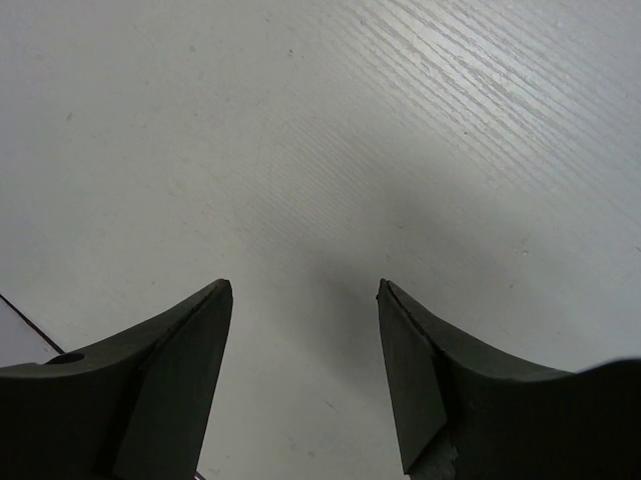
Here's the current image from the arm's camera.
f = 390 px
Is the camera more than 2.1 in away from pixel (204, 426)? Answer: Yes.
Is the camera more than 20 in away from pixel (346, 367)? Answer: No.
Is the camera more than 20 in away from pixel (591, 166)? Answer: No.
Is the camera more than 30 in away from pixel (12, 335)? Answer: No.
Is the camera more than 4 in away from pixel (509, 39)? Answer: Yes.
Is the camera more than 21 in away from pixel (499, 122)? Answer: No.
